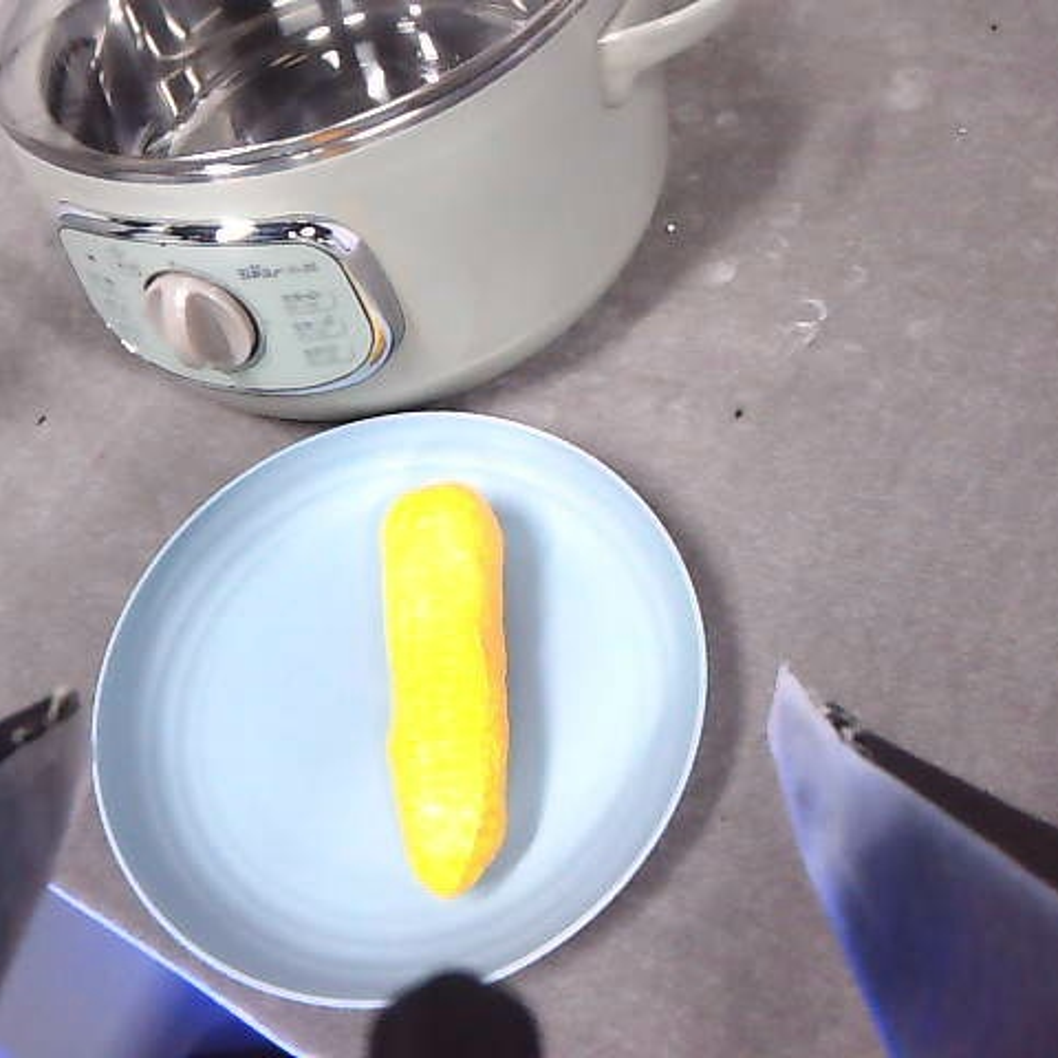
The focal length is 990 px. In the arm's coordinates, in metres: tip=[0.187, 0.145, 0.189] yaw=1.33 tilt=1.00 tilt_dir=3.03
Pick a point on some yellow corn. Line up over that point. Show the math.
Yellow corn: at (444, 541)
Spot straight below the gripper: (556, 991)
Offset right in the image ≈ -0.024 m
Offset up in the image ≈ 0.125 m
Image right, in the arm's axes = (cos(yaw), sin(yaw)) = (cos(1.33), sin(1.33)) = (0.238, 0.971)
Image up, in the arm's axes = (-sin(yaw), cos(yaw)) = (-0.971, 0.238)
Move = offset right * image right + offset up * image up = -0.024 * (0.238, 0.971) + 0.125 * (-0.971, 0.238) = (-0.127, 0.006) m
Target = tip + move = (0.187, 0.145) + (-0.127, 0.006) = (0.060, 0.151) m
Length of the move = sqrt((-0.127)^2 + 0.006^2) = 0.127 m
Lined up before the move (within 0.02 m)? 0.127 >= 0.02, so no
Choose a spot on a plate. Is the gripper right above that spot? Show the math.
Plate: at (241, 688)
Spot straight below the gripper: (556, 991)
Offset right in the image ≈ -0.103 m
Offset up in the image ≈ 0.098 m
Image right, in the arm's axes = (cos(yaw), sin(yaw)) = (cos(1.33), sin(1.33)) = (0.238, 0.971)
Image up, in the arm's axes = (-sin(yaw), cos(yaw)) = (-0.971, 0.238)
Move = offset right * image right + offset up * image up = -0.103 * (0.238, 0.971) + 0.098 * (-0.971, 0.238) = (-0.120, -0.077) m
Target = tip + move = (0.187, 0.145) + (-0.120, -0.077) = (0.067, 0.068) m
Length of the move = sqrt((-0.120)^2 + (-0.077)^2) = 0.143 m
Lined up (within 0.02 m)? 0.143 >= 0.02, so no
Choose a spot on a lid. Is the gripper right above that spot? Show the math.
Lid: at (139, 89)
Spot straight below the gripper: (556, 991)
Offset right in the image ≈ -0.148 m
Offset up in the image ≈ 0.343 m
Image right, in the arm's axes = (cos(yaw), sin(yaw)) = (cos(1.33), sin(1.33)) = (0.238, 0.971)
Image up, in the arm's axes = (-sin(yaw), cos(yaw)) = (-0.971, 0.238)
Move = offset right * image right + offset up * image up = -0.148 * (0.238, 0.971) + 0.343 * (-0.971, 0.238) = (-0.368, -0.062) m
Target = tip + move = (0.187, 0.145) + (-0.368, -0.062) = (-0.181, 0.083) m
Length of the move = sqrt((-0.368)^2 + (-0.062)^2) = 0.373 m
Lined up (within 0.02 m)? 0.373 >= 0.02, so no
